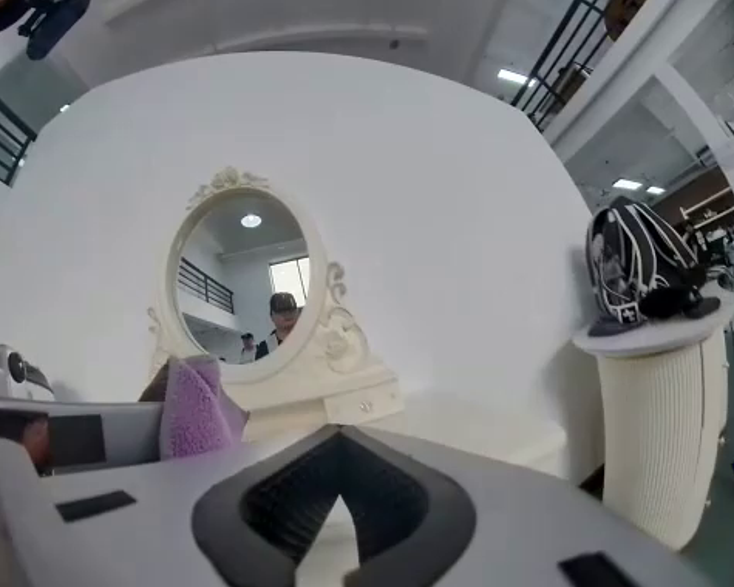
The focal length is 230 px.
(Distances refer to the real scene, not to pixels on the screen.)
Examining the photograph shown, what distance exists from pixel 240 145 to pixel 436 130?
81.6 centimetres

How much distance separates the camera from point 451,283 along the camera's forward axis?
717mm

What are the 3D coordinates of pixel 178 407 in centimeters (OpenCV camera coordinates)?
(-7.8, 4.7, 7.3)

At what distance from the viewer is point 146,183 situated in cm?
64.4

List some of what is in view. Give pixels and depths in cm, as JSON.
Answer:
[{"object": "cloth", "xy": [197, 405], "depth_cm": 8.2}]

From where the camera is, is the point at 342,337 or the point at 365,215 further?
the point at 365,215

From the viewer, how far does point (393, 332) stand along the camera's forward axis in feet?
2.10

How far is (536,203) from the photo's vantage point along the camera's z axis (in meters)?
0.91

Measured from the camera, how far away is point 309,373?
0.57m

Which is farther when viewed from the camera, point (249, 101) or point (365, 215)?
point (249, 101)

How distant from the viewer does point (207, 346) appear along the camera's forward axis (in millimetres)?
573

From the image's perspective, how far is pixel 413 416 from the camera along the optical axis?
593 millimetres

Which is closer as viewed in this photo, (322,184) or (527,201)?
(322,184)

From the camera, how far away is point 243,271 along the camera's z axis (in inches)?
26.10

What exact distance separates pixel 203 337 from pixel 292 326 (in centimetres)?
27.8

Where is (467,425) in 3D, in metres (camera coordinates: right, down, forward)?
(0.306, 0.383, 0.612)

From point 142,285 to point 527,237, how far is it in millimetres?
1391

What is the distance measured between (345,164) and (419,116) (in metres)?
0.50
